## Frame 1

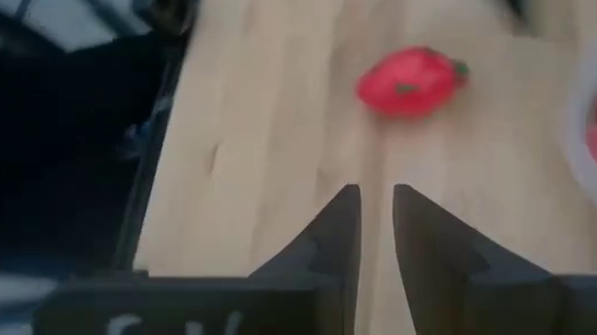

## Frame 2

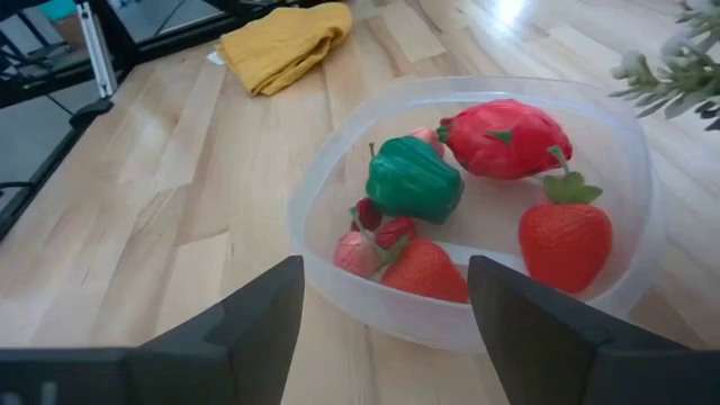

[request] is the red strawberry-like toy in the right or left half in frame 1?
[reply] Right.
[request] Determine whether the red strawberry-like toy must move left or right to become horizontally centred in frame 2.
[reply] Left.
